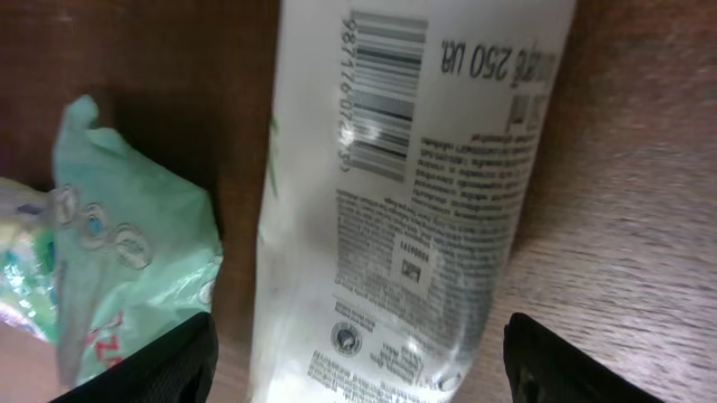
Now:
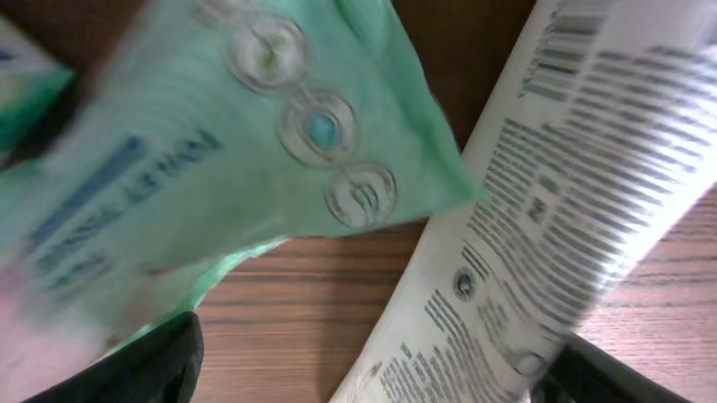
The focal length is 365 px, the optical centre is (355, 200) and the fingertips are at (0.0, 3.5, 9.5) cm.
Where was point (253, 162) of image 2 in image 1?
[79, 264]
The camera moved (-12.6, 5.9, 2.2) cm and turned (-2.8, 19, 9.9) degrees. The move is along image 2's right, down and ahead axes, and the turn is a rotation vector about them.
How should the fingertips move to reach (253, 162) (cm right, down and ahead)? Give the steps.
In image 1: (79, 264)
Lens distortion: small
Corrected for the turn = (79, 264) rotated by (2.8, -19, -9.9) degrees = (-157, 346)
Shift in x = -157 - 253 = -410 px
Pixels from centre = -157 - 355 = -512 px
Depth = (focal length · move right - pixels from centre · move ahead) / shift = (365 · (-12.6) - (-512) · 2.2) / (-410) = (-4599 - (-1126.4)) / (-410) = -3472.6 / (-410) = 8.5 cm
Right of the camera = (x - centre x) · depth / focal length = (253 - 355) · 8.5 / 365 = -2.4 cm
Down from the camera = (y - centre y) · depth / focal length = (162 - 200) · 8.5 / 365 = -0.9 cm
From the fingertips = (right, down, depth) - fingertips = (-2.4, -0.9, 8.5) - (0.0, 3.5, 9.5) = (-2.4, -4.4, -1.0) cm
Between the fingers? no
